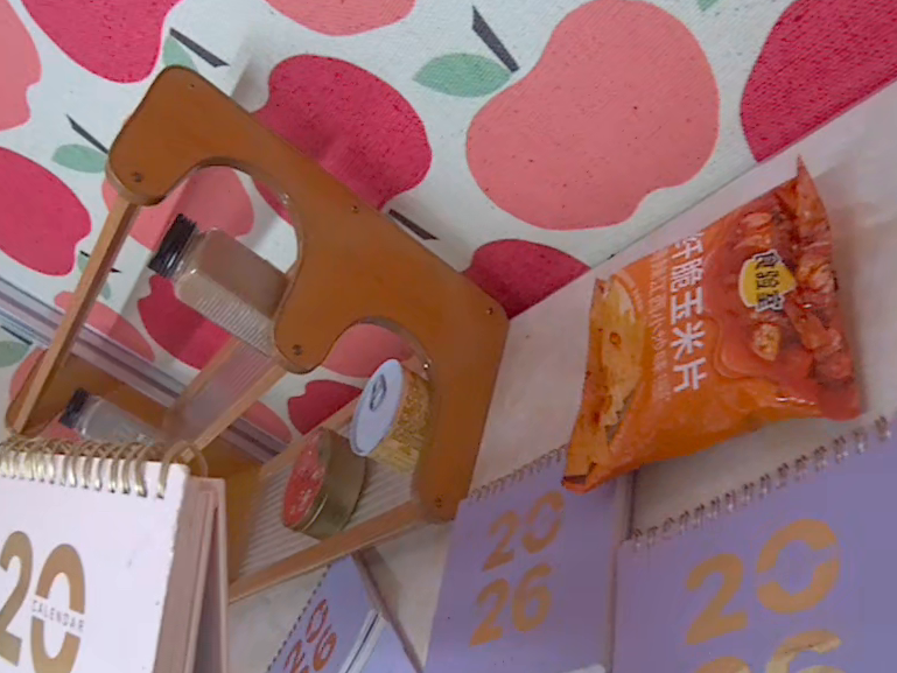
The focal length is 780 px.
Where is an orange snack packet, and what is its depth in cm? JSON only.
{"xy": [716, 334], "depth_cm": 35.5}
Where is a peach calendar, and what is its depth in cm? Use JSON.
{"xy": [75, 660], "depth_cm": 19.7}
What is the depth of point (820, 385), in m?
0.325
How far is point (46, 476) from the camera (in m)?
0.229
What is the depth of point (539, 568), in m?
0.445
